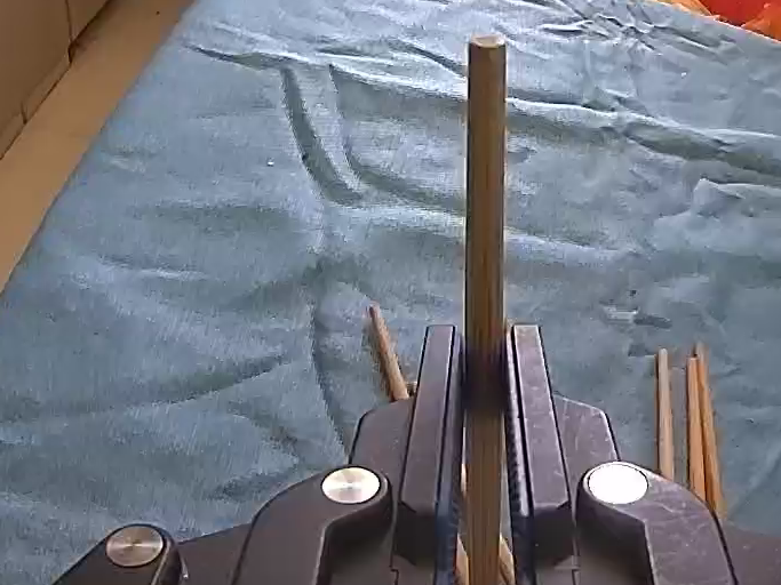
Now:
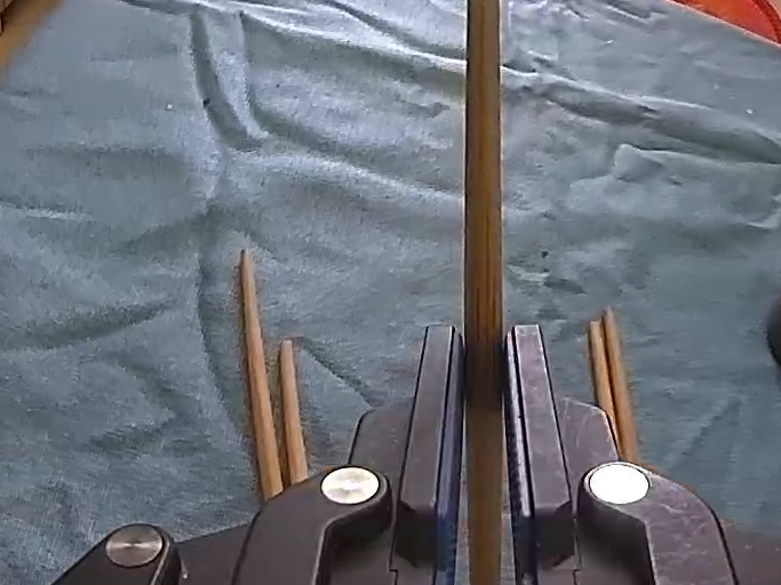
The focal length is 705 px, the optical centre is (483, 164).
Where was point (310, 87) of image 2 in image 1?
[403, 137]
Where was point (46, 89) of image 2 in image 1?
[147, 149]
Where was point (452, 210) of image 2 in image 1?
[544, 254]
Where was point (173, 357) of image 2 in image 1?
[293, 406]
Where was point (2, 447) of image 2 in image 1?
[133, 496]
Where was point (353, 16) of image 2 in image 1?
[438, 63]
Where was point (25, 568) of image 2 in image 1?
out of view
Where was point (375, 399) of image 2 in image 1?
hidden
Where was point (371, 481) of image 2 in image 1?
on the gripper
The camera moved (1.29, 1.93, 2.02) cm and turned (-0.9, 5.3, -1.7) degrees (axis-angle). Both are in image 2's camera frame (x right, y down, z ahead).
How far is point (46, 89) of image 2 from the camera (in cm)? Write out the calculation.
Match in image 1: (147, 149)
Lens distortion: too large to triangulate
Depth by eye ≈ 31.2 cm
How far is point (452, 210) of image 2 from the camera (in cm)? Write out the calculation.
Match in image 1: (544, 254)
Lens distortion: small
With the camera's turn undone = (544, 254) rotated by (0.9, -5.3, 1.7) degrees = (476, 243)
Parallax in y = 243 − 210 = 33 px
Pixels from centre = 243 − 164 = 79 px
Depth = (focal length × move down − pixels from centre × move ahead) ÷ parallax = (705 × 1.93 − 79 × 2.02) ÷ 33 = (1360.65 − 159.58) ÷ 33 = 1201.07 ÷ 33 = 36.4 cm
